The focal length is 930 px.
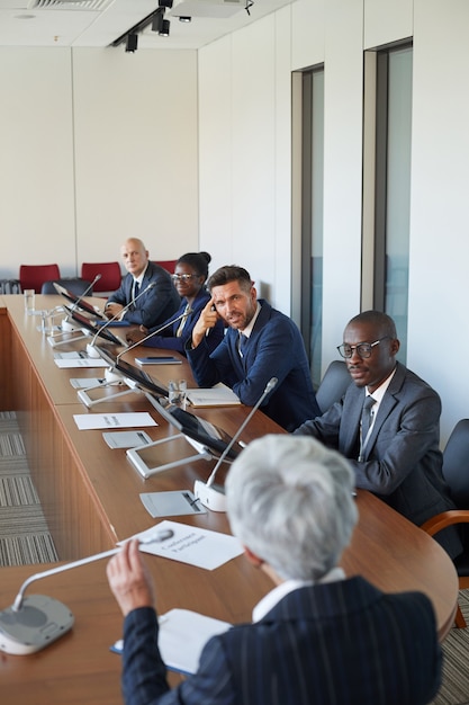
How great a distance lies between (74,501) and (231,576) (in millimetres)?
1448

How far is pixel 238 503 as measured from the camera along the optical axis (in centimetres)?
134

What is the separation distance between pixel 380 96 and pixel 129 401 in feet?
11.4

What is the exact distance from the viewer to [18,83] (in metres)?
9.85

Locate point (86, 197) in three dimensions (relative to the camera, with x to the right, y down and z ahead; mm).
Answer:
(-1643, -1711, 10250)

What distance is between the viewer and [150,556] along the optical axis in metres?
2.31

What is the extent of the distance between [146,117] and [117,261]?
163cm

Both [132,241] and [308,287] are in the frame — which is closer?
[132,241]

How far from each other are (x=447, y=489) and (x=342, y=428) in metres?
0.44

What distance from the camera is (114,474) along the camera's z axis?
2973 mm

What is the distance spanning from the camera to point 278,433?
3469mm

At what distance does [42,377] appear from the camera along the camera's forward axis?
462cm

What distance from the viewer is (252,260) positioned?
8.83 m

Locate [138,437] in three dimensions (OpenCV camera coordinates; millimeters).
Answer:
(-352, 313, 3410)

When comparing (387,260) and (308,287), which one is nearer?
(387,260)

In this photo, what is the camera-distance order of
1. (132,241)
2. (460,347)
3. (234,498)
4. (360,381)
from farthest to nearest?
1. (132,241)
2. (460,347)
3. (360,381)
4. (234,498)

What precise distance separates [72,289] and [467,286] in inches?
191

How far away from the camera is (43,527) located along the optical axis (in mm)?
4602

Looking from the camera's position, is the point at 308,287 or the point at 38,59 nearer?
the point at 308,287

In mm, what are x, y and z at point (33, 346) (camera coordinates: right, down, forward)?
(-1215, -37, 5590)

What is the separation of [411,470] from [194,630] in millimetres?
1298

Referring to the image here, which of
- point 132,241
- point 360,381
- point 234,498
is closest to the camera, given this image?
point 234,498

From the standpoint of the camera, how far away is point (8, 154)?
9938mm
